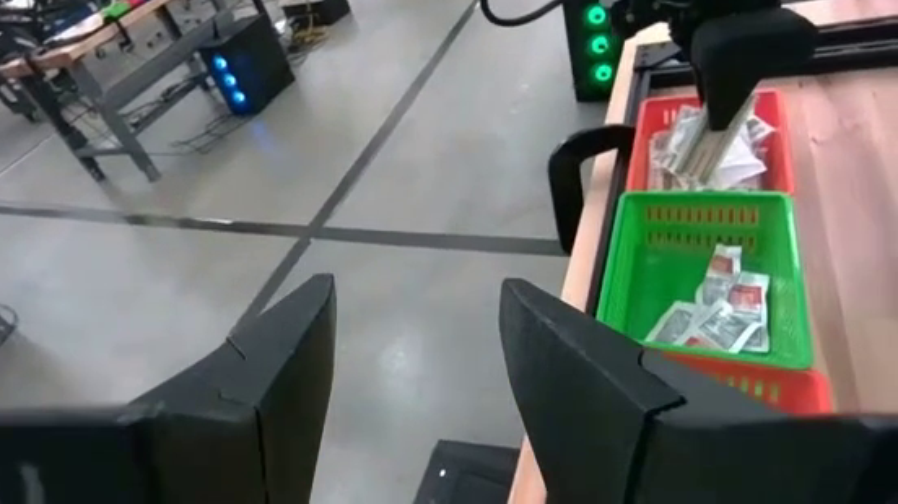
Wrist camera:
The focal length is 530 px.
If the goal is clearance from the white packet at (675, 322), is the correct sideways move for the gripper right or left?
left

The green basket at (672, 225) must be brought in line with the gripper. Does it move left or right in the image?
left

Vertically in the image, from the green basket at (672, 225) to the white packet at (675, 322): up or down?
down

